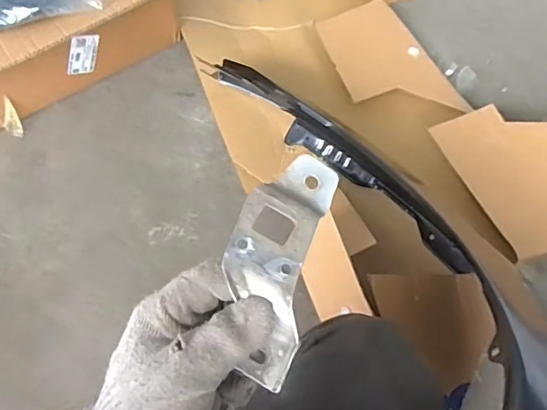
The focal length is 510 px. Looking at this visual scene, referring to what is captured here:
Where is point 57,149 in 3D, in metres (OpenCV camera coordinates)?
(-0.428, -0.109, 0.995)

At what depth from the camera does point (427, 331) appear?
2.411 feet

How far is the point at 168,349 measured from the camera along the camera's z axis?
10.29 inches

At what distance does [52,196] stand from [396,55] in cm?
74.5

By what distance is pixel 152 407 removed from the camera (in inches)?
9.94

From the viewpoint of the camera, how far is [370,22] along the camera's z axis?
1.118 m

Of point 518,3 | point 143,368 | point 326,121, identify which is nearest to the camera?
point 143,368

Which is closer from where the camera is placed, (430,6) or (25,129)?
(25,129)

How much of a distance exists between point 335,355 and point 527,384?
0.161 m

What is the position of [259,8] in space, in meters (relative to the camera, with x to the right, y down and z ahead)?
(-0.033, -0.447, 1.163)

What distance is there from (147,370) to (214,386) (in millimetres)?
35

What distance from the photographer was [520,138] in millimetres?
942

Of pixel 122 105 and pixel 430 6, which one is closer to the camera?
pixel 122 105

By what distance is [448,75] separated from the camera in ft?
3.511

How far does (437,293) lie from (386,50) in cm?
55.3

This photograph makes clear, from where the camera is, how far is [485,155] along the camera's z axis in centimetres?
93.7

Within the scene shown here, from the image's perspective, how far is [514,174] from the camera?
36.45 inches

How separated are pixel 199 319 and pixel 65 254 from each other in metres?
0.692

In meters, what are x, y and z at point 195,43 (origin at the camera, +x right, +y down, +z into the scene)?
(-0.171, -0.351, 1.106)

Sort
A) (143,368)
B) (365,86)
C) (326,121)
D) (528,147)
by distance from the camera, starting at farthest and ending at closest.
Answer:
(365,86) > (528,147) > (326,121) > (143,368)

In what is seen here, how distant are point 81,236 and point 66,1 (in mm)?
395

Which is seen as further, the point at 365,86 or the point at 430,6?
the point at 430,6

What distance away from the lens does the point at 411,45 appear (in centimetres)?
108.5
